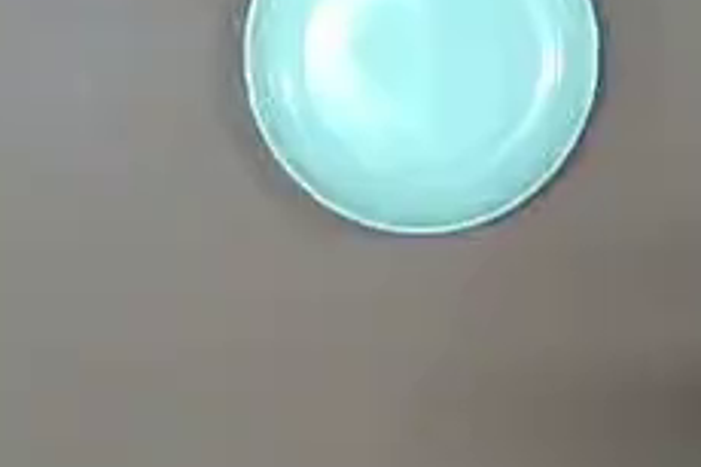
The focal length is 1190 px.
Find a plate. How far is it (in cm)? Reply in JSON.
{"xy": [422, 56], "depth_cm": 67.7}
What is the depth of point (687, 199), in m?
0.701
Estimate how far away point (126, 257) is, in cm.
69.7
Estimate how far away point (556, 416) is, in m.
0.711
